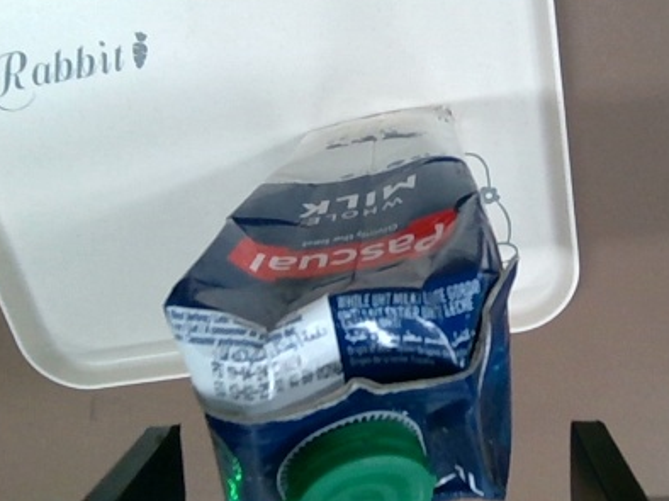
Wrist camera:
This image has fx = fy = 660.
I can touch the tray at x=128, y=123 with my fingertips by moving thirteen centimetres to the left, eight centimetres up and seventeen centimetres forward.
The estimated depth of the green cap at x=352, y=500 from the camera is thirteen centimetres.
